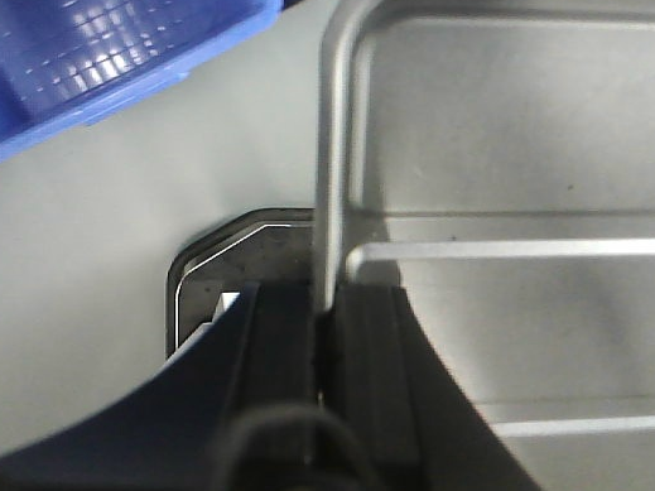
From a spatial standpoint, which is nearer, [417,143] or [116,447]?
[116,447]

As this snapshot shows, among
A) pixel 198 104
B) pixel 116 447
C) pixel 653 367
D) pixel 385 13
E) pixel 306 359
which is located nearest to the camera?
pixel 116 447

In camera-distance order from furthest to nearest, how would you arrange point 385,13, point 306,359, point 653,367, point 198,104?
point 198,104, point 653,367, point 385,13, point 306,359

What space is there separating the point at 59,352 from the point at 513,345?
91.7 centimetres

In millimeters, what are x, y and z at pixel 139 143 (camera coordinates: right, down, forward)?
(-284, -154, 925)

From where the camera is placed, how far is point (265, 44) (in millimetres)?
947

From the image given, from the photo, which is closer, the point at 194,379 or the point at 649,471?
the point at 194,379

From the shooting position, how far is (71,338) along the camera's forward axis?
3.082 ft

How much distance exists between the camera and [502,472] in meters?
0.071

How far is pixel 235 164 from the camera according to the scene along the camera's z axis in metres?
0.936

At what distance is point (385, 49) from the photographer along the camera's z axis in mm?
123

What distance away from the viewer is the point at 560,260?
0.139 metres

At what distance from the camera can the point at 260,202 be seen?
0.973 m

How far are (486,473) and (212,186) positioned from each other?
2.923ft

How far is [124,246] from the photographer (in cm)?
92.1

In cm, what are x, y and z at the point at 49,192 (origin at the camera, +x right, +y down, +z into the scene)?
(-41.2, -7.9, 91.4)

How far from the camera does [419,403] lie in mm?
82

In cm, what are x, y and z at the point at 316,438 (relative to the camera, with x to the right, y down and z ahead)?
(-0.1, 2.4, 8.0)

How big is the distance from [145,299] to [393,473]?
90.4 cm

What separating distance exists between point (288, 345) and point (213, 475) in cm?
3.3

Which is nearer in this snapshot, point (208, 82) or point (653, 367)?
point (653, 367)

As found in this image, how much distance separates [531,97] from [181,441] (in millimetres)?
100
